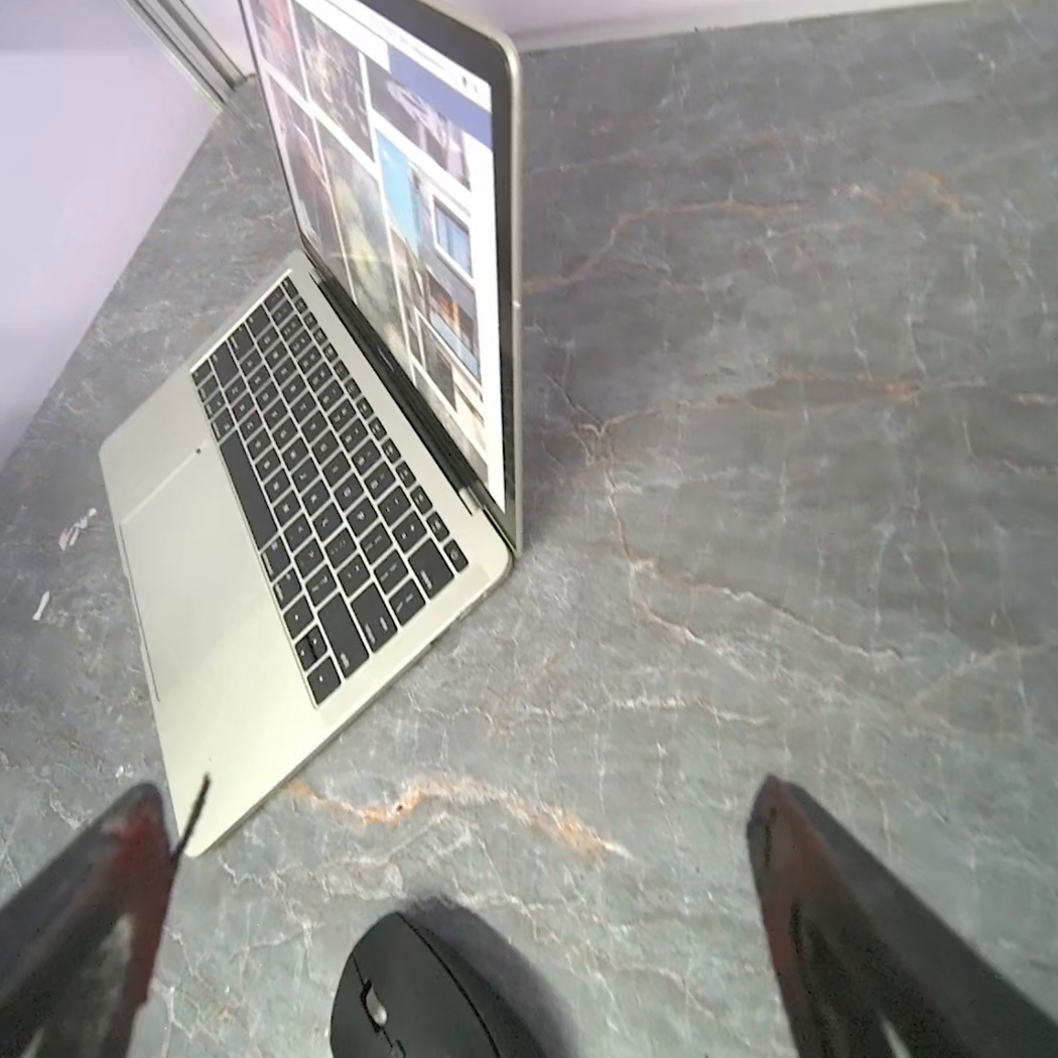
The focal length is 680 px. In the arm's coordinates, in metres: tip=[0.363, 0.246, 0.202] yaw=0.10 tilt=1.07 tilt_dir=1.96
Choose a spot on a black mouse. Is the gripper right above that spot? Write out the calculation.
Black mouse: at (414, 1011)
Going straight down, the gripper lands at: (709, 859)
Gap right in the picture: about -0.105 m
Gap up in the picture: about -0.044 m
Picture right, in the arm's axes = (cos(yaw), sin(yaw)) = (cos(0.10), sin(0.10)) = (0.995, 0.100)
Picture up, in the arm's axes = (-sin(yaw), cos(yaw)) = (-0.100, 0.995)
Move = gap right * picture right + gap up * picture up = -0.105 * (0.995, 0.100) + (-0.044) * (-0.100, 0.995) = (-0.100, -0.054) m
Target = tip + move = (0.363, 0.246) + (-0.100, -0.054) = (0.263, 0.192) m
Length of the move = sqrt((-0.100)^2 + (-0.054)^2) = 0.114 m
Lined up (within 0.02 m)? 0.114 >= 0.02, so no
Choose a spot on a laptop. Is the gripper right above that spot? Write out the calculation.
Laptop: at (313, 470)
Going straight down, the gripper lands at: (709, 859)
Gap right in the picture: about -0.192 m
Gap up in the picture: about 0.188 m
Picture right, in the arm's axes = (cos(yaw), sin(yaw)) = (cos(0.10), sin(0.10)) = (0.995, 0.100)
Picture up, in the arm's axes = (-sin(yaw), cos(yaw)) = (-0.100, 0.995)
Move = gap right * picture right + gap up * picture up = -0.192 * (0.995, 0.100) + 0.188 * (-0.100, 0.995) = (-0.210, 0.168) m
Target = tip + move = (0.363, 0.246) + (-0.210, 0.168) = (0.153, 0.414) m
Length of the move = sqrt((-0.210)^2 + 0.168^2) = 0.269 m
Lined up (within 0.02 m)? 0.269 >= 0.02, so no
